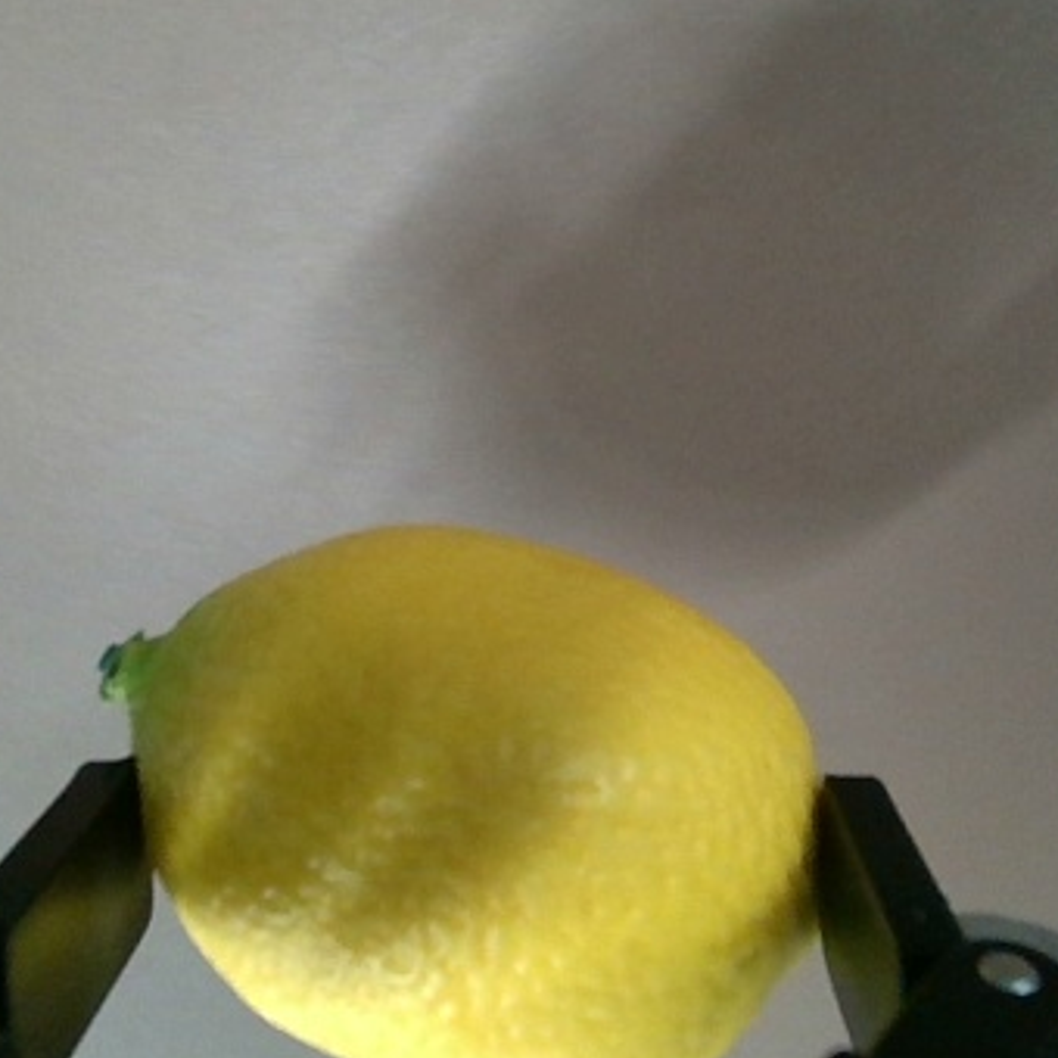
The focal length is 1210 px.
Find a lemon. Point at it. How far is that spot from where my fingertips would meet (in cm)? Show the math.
Where the fingertips would meet: pixel (484, 839), depth ≈ 16.4 cm
Lemon: pixel (477, 804), depth ≈ 12.3 cm
Forward = object depth - fingertip depth = 12.3 - 16.4 = -4.1 cm
Right of the fingertips ≈ 0.2 cm
Down from the fingertips ≈ -1.9 cm
Distance = √(forward² + right² + down²) = √((-4.1)² + 0.2² + (-1.9)²) = 4.5 cm
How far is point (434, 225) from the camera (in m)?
0.217
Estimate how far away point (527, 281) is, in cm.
21.8
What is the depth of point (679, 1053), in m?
0.128
